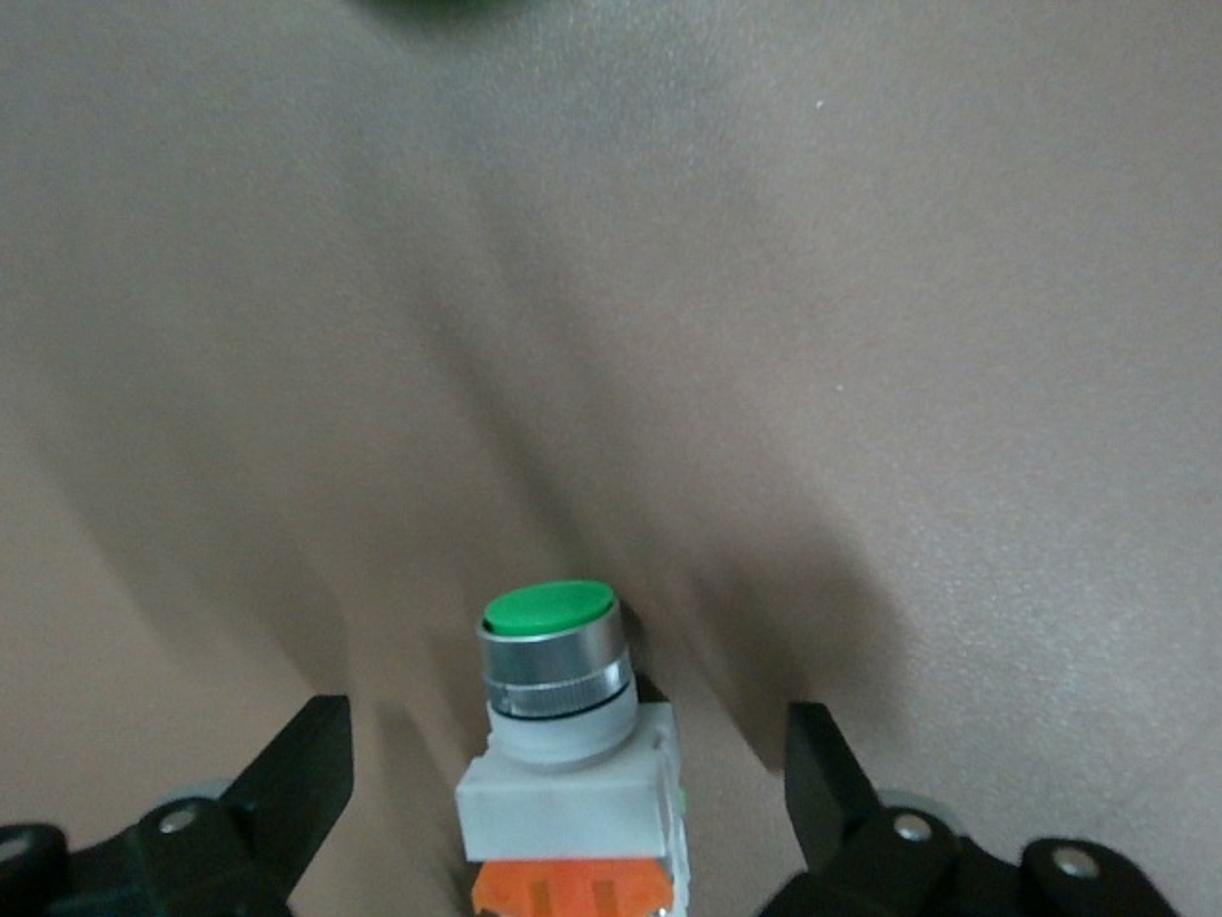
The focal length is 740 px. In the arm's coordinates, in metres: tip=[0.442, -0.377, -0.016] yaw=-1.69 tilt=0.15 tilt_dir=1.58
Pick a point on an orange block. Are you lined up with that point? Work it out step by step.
Orange block: at (510, 887)
Spot straight below the gripper: (570, 746)
Offset right in the picture ~ -0.004 m
Offset up in the picture ~ -0.010 m
Picture right, in the arm's axes = (cos(yaw), sin(yaw)) = (cos(-1.69), sin(-1.69)) = (-0.119, -0.993)
Picture up, in the arm's axes = (-sin(yaw), cos(yaw)) = (0.993, -0.119)
Move = offset right * picture right + offset up * picture up = -0.004 * (-0.119, -0.993) + (-0.010) * (0.993, -0.119) = (-0.009, 0.005) m
Target = tip + move = (0.442, -0.377) + (-0.009, 0.005) = (0.433, -0.372) m
Distance to move = sqrt((-0.009)**2 + 0.005**2) = 0.010 m
Lined up (within 0.02 m)? 0.010 < 0.02, so yes
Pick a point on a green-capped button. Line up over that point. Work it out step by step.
Green-capped button: at (541, 610)
Spot straight below the gripper: (570, 746)
Offset right in the picture ~ 0.001 m
Offset up in the picture ~ 0.039 m
Picture right, in the arm's axes = (cos(yaw), sin(yaw)) = (cos(-1.69), sin(-1.69)) = (-0.119, -0.993)
Picture up, in the arm's axes = (-sin(yaw), cos(yaw)) = (0.993, -0.119)
Move = offset right * picture right + offset up * picture up = 0.001 * (-0.119, -0.993) + 0.039 * (0.993, -0.119) = (0.039, -0.006) m
Target = tip + move = (0.442, -0.377) + (0.039, -0.006) = (0.481, -0.383) m
Distance to move = sqrt(0.039**2 + (-0.006)**2) = 0.039 m
Lined up already (within 0.02 m)? 0.039 >= 0.02, so no
